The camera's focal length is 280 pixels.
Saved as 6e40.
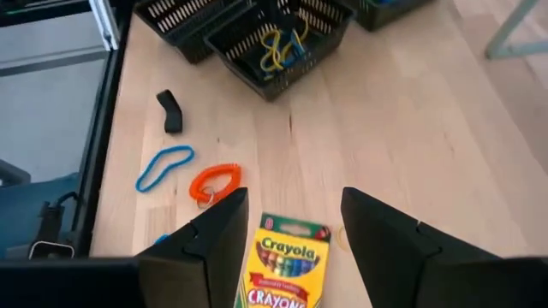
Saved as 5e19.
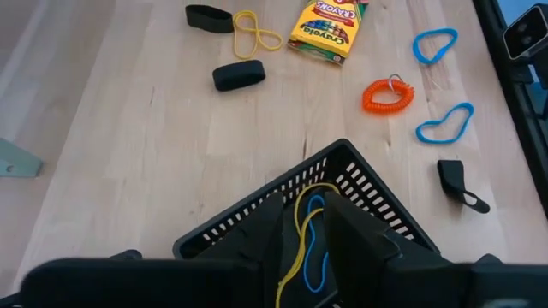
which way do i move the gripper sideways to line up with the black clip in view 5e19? right
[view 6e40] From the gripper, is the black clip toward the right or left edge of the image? left
